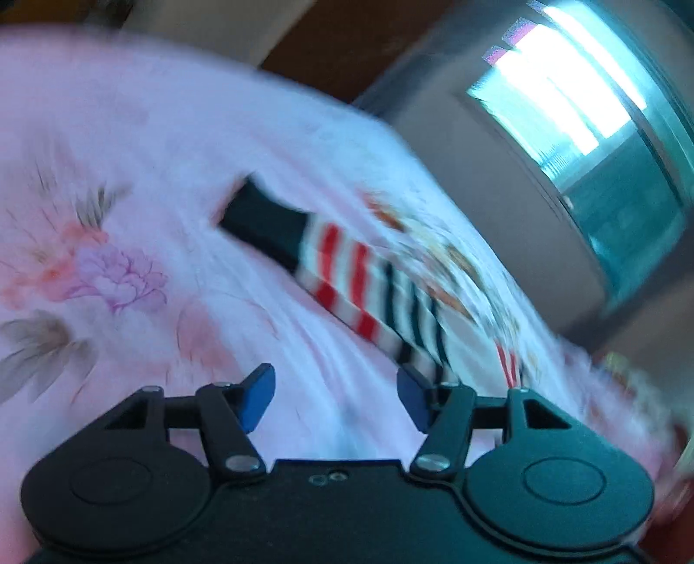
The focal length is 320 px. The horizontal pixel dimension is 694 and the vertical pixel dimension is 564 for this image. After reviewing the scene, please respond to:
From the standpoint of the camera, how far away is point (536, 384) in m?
0.53

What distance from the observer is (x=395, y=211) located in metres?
0.47

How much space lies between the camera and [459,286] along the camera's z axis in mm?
471

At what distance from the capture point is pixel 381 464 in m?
0.06

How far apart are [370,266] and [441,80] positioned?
176.2 cm

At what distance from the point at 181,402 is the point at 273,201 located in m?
0.21

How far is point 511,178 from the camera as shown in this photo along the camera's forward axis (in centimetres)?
153.1

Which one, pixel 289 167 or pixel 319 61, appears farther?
pixel 319 61

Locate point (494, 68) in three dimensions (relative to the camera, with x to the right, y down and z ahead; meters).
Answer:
(0.895, -1.317, 1.360)

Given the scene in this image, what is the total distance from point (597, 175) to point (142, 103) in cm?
218.0

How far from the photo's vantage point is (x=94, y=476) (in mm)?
45

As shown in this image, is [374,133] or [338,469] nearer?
[338,469]

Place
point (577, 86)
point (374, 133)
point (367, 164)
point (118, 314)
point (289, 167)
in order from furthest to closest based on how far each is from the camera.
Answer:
point (577, 86) > point (374, 133) > point (367, 164) > point (289, 167) > point (118, 314)

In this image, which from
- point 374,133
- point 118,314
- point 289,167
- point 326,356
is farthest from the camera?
point 374,133

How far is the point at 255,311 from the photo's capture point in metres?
0.19

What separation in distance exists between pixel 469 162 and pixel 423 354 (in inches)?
65.58

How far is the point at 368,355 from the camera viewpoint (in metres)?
0.23

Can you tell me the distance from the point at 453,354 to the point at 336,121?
1.593 ft

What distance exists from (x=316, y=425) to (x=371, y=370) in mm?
73

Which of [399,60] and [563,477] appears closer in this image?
[563,477]

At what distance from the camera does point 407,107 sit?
160.3cm

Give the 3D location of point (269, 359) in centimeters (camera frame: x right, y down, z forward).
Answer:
(-3.8, 3.4, 17.3)

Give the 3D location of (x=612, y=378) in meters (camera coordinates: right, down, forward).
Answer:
(1.017, 0.304, 0.855)
